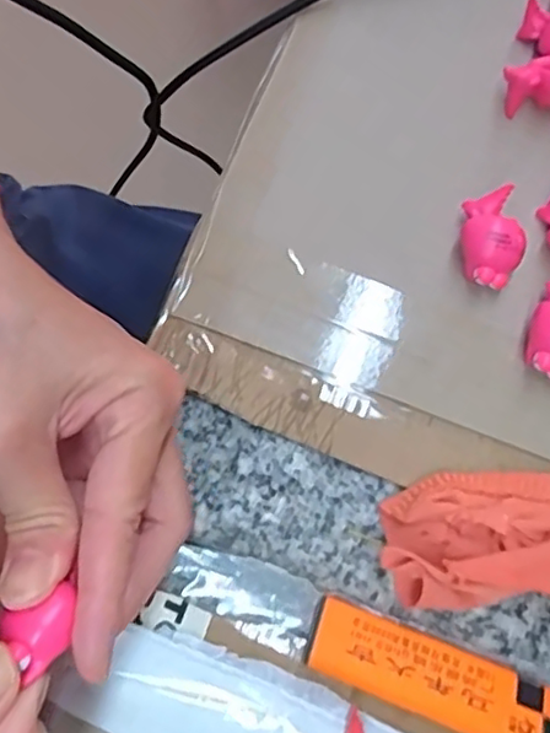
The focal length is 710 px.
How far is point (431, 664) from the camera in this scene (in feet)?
0.830

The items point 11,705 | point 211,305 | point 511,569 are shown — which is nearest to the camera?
point 11,705

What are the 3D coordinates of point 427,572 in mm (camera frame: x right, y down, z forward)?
(50, 67, 248)

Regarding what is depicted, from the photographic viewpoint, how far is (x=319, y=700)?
0.837 feet

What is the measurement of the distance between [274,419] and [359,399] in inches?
1.29

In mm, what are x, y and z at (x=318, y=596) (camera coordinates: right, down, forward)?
(15, 81, 267)

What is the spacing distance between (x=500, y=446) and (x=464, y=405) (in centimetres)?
1.9

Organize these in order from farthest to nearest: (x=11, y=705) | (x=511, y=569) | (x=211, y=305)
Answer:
(x=211, y=305) > (x=511, y=569) > (x=11, y=705)

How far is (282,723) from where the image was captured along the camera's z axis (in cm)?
25.3

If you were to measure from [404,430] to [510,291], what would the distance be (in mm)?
71

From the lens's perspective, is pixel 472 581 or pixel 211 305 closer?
pixel 472 581

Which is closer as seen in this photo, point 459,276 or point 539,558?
point 539,558

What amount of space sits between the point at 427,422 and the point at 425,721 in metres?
0.098

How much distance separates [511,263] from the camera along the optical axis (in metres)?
0.273

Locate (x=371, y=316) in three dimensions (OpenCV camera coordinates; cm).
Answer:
(3.7, -2.0, 27.8)

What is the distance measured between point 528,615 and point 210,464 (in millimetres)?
124

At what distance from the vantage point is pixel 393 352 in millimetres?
276

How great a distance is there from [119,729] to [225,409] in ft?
0.365

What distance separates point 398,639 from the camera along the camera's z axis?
0.842ft

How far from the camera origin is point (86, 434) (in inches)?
9.19

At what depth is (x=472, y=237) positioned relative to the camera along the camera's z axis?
272 mm

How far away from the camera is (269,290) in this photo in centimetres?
28.1

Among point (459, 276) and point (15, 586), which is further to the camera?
point (459, 276)
